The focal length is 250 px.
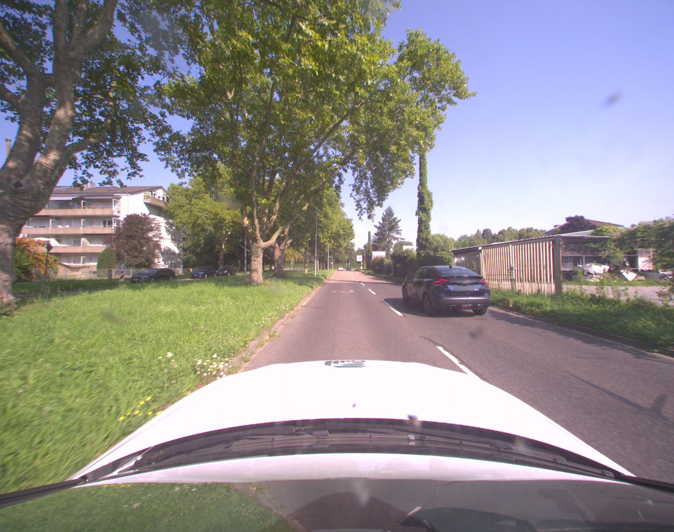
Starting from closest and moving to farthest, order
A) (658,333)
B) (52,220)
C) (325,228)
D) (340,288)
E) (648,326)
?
1. (658,333)
2. (648,326)
3. (340,288)
4. (325,228)
5. (52,220)

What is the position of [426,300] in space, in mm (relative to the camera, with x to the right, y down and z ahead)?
(2539, 1059, 7517)

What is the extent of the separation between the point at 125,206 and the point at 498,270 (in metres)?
49.2

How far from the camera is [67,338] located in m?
3.59

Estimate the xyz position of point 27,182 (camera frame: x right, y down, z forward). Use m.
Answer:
(-7.13, -1.84, 5.72)

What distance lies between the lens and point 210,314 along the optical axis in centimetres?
573

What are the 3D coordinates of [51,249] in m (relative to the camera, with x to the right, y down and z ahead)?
(-43.11, -2.19, 37.48)

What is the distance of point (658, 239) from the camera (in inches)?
199

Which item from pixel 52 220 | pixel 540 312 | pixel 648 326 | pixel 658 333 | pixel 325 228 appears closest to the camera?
pixel 658 333

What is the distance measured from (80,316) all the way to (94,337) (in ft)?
7.96

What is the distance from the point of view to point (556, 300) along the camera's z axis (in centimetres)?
732

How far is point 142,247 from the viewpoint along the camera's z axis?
114ft

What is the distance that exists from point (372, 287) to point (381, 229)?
5765cm

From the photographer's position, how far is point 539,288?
861 centimetres

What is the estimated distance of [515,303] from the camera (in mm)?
8204

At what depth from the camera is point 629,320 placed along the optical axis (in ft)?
16.7

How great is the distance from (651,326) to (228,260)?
229 feet

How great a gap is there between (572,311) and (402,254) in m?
19.7

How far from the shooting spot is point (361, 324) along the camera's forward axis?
6.60 metres

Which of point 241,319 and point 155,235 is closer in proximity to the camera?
point 241,319

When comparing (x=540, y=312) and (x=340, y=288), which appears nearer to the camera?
(x=540, y=312)

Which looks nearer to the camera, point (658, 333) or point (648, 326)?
point (658, 333)

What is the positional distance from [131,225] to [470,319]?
134 ft
